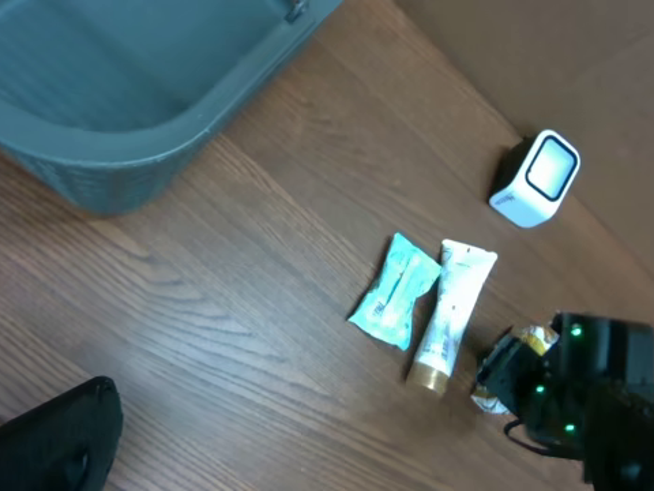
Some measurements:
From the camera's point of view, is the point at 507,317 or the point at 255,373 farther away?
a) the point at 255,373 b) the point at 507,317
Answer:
b) the point at 507,317
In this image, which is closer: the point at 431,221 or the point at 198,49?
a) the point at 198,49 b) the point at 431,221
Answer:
a) the point at 198,49
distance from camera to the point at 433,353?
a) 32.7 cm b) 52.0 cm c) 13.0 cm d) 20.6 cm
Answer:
b) 52.0 cm
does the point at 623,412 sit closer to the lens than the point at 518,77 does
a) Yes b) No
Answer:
a) Yes
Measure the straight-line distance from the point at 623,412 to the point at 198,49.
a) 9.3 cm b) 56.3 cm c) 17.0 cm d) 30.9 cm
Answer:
b) 56.3 cm
